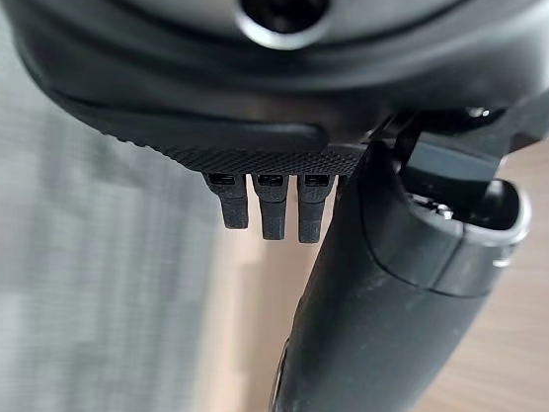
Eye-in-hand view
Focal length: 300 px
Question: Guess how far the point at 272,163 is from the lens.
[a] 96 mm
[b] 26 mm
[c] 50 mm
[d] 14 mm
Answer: a

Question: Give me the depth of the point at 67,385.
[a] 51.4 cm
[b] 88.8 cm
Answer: a

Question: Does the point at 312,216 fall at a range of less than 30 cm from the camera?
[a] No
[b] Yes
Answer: b

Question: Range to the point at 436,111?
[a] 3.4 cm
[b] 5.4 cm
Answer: b

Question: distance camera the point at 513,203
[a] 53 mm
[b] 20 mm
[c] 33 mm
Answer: a

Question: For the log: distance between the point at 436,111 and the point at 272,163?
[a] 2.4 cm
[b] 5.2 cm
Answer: b

